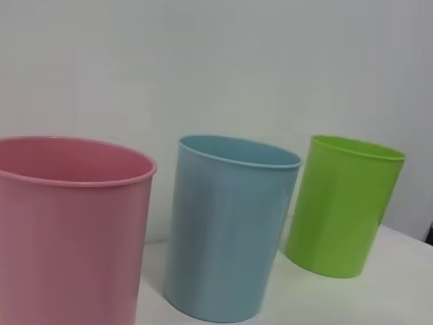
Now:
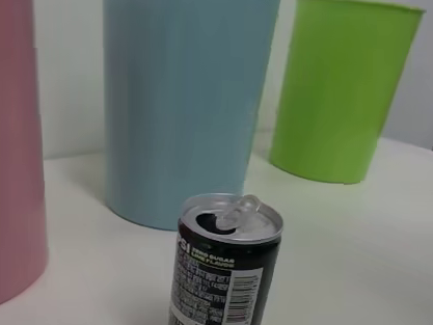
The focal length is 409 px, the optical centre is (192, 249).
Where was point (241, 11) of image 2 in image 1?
[271, 189]
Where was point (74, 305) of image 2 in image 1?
out of view
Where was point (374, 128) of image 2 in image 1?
[369, 238]
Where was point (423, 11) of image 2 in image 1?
[404, 160]
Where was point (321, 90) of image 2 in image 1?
[328, 209]
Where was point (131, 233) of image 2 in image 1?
[185, 323]
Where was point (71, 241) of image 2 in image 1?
out of view
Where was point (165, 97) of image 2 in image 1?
[217, 237]
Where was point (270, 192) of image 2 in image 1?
[286, 286]
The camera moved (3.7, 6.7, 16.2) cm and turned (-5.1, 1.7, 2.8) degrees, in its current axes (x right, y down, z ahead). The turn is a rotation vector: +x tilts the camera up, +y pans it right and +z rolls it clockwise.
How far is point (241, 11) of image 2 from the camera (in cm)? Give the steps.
In image 1: (271, 189)
Lens distortion: small
Corrected for the turn = (271, 189) rotated by (5.1, -1.7, -2.8) degrees = (256, 148)
Disparity in y = 148 − 11 = 137 px
Pixels from centre = 148 − 249 = -101 px
Depth = (focal length × move down − pixels from centre × move ahead) ÷ disparity = (409 × 6.7 − (-101) × 16.2) ÷ 137 = (2740.3 − (-1636.2)) ÷ 137 = 4376.5 ÷ 137 = 31.9 cm
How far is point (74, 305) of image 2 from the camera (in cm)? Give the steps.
In image 1: out of view, so can't triangulate
Estimated depth ≈ 29.6 cm
